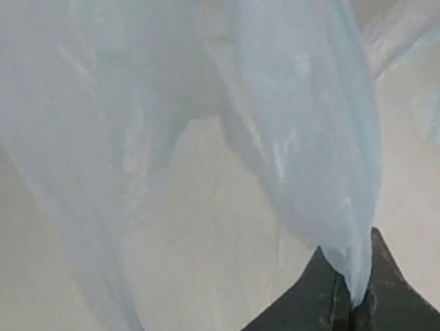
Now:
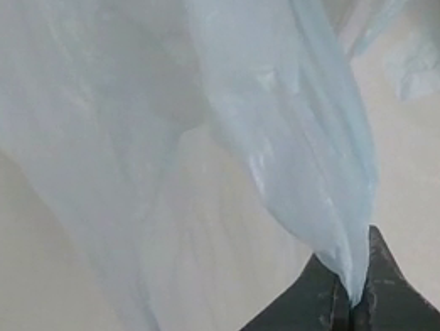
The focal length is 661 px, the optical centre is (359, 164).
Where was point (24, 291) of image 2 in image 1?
[6, 297]
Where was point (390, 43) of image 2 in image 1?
[427, 84]
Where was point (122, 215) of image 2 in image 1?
[128, 227]
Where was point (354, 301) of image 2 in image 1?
on the gripper
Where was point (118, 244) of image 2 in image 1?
[119, 257]
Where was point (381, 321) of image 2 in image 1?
on the gripper
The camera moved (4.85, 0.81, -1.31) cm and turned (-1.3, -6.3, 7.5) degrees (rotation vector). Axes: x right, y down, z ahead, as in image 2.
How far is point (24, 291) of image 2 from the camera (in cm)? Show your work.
Same point in image 1: (6, 297)
Lens distortion: small
Corrected for the turn = (6, 297) rotated by (1.3, 6.3, -7.5) degrees = (114, 313)
Parallax in x = 114 - 24 = 90 px
Pixels from centre = 114 - 359 = -245 px
Depth = (focal length · move right - pixels from centre · move ahead) / parallax = (661 · 4.85 - (-245) · (-1.31)) / 90 = (3205.85 - 320.95) / 90 = 2884.9 / 90 = 32.1 cm
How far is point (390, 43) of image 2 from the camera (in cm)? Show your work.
Same point in image 1: (427, 84)
Lens distortion: small
Corrected for the turn = (427, 84) rotated by (1.3, 6.3, -7.5) degrees = (489, 54)
Parallax in x = 489 - 390 = 99 px
Pixels from centre = 489 - 359 = 130 px
Depth = (focal length · move right - pixels from centre · move ahead) / parallax = (661 · 4.85 - 130 · (-1.31)) / 99 = (3205.85 - (-170.3)) / 99 = 3376.15 / 99 = 34.1 cm
